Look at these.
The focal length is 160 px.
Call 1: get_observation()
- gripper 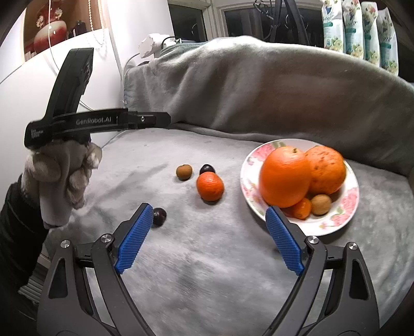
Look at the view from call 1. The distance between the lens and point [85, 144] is 14.1 centimetres.
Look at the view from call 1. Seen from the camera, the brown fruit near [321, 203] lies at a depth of 15.2 centimetres.
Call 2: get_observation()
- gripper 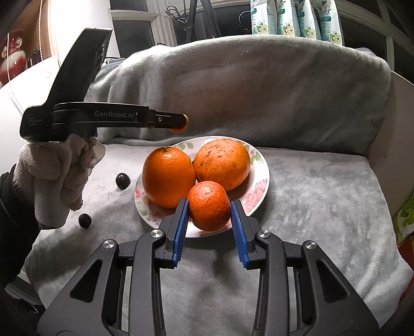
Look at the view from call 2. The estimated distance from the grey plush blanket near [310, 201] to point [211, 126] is 21.0 centimetres.
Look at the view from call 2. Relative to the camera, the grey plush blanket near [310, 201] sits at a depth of 16.7 centimetres.
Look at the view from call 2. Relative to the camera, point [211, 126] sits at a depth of 29.1 centimetres.
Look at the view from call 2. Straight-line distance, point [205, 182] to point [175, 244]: 6.3 centimetres.
